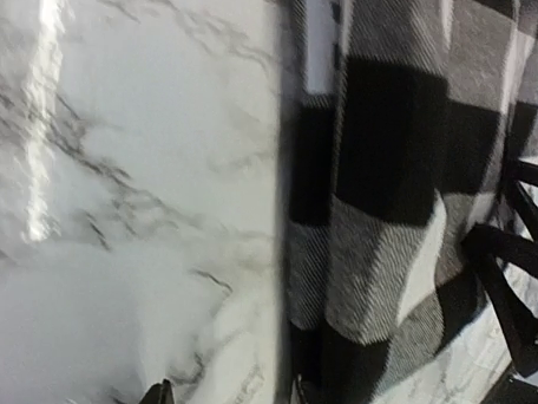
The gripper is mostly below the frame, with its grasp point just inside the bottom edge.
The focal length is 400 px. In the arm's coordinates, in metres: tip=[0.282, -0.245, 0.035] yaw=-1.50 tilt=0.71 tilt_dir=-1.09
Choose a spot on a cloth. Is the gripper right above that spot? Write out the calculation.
Cloth: at (425, 56)
Spot straight below the gripper: (183, 362)
Gap right in the image ≈ 0.043 m
Gap up in the image ≈ 0.086 m
Image right, in the arm's axes = (cos(yaw), sin(yaw)) = (cos(-1.50), sin(-1.50)) = (0.071, -0.997)
Image up, in the arm's axes = (-sin(yaw), cos(yaw)) = (0.997, 0.071)
Move = gap right × image right + gap up × image up = 0.043 × (0.071, -0.997) + 0.086 × (0.997, 0.071) = (0.089, -0.037) m
Target = tip + move = (0.282, -0.245) + (0.089, -0.037) = (0.371, -0.282) m
Distance to move = √(0.089² + (-0.037)²) = 0.096 m
Lined up (within 0.02 m)? 0.096 ≥ 0.02, so no
